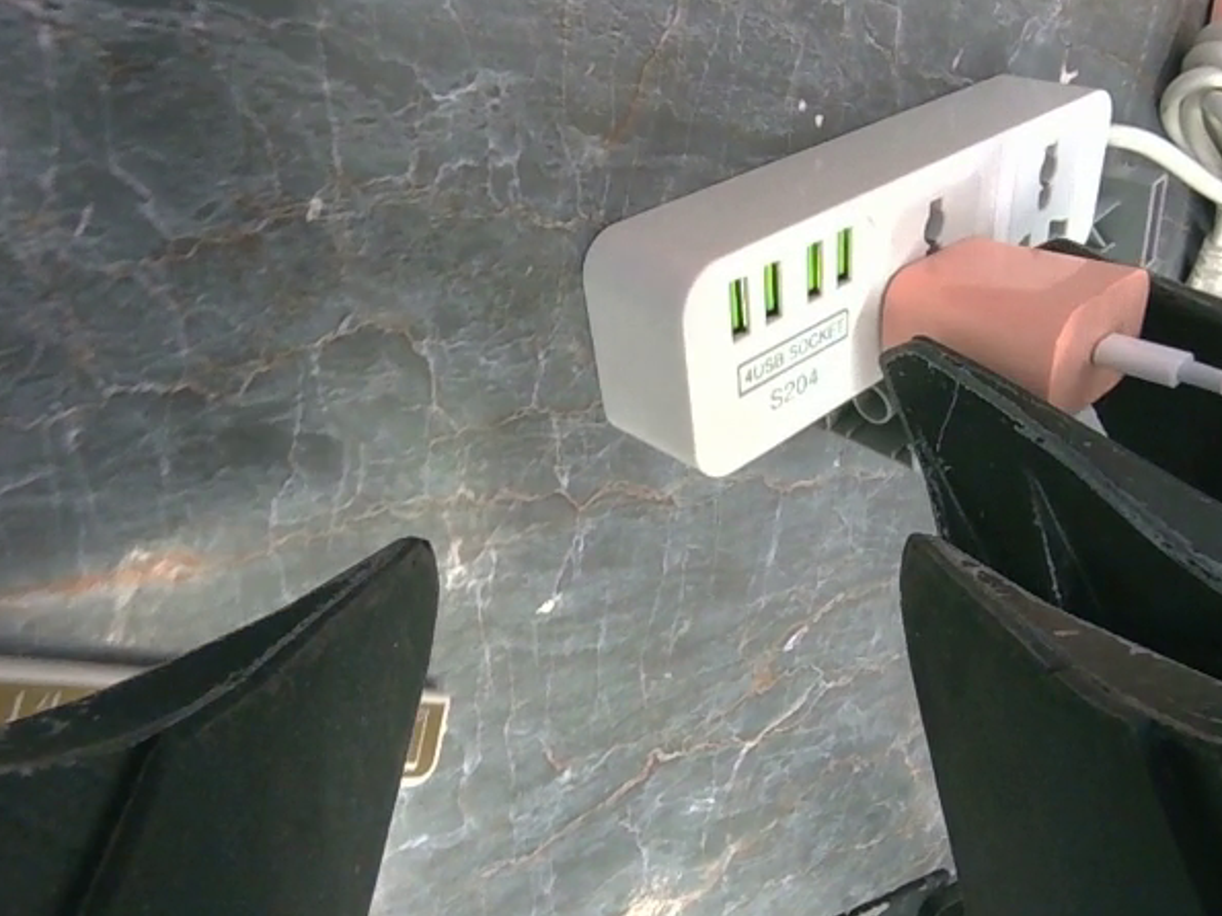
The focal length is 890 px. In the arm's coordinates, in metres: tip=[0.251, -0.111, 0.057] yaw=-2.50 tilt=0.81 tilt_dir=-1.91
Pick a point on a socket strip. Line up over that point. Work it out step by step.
Socket strip: pixel (736, 280)
Where the gripper would land: (499, 451)
Gap right in the image: about 0.035 m
Gap up in the image: about 0.036 m
Image right, in the arm's axes = (cos(yaw), sin(yaw)) = (cos(-2.50), sin(-2.50)) = (-0.801, -0.598)
Image up, in the arm's axes = (-sin(yaw), cos(yaw)) = (0.598, -0.801)
Move = gap right * image right + gap up * image up = 0.035 * (-0.801, -0.598) + 0.036 * (0.598, -0.801) = (-0.007, -0.050) m
Goal = tip + move = (0.251, -0.111) + (-0.007, -0.050) = (0.244, -0.161) m
Length of the move = sqrt((-0.007)^2 + (-0.050)^2) = 0.050 m
Lined up before moving (within 0.02 m)? 0.050 >= 0.02, so no
